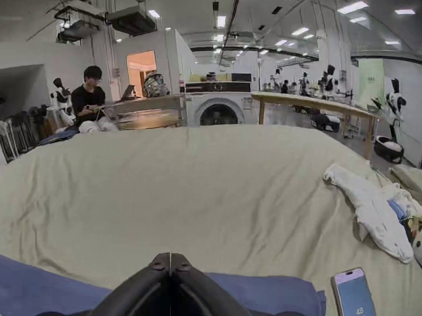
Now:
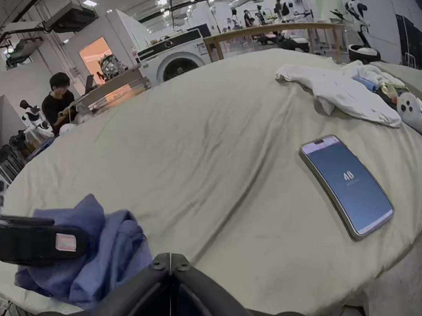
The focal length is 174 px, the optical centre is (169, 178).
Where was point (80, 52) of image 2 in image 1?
[127, 56]
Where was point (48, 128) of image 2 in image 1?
[71, 115]
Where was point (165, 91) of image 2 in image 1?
[210, 140]
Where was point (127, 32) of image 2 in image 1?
[178, 55]
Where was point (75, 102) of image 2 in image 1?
[106, 105]
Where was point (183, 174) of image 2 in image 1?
[226, 268]
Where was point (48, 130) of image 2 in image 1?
[70, 117]
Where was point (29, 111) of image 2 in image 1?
[59, 91]
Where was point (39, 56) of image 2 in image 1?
[89, 43]
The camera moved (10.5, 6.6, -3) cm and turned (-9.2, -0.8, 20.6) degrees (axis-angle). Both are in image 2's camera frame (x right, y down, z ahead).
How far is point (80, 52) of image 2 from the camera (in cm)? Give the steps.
Same point in image 1: (127, 56)
Lens distortion: too large to triangulate
Depth ≈ 489.1 cm
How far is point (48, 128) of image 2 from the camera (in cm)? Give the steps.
Same point in image 1: (71, 115)
Lens distortion: too large to triangulate
Depth ≈ 336.8 cm
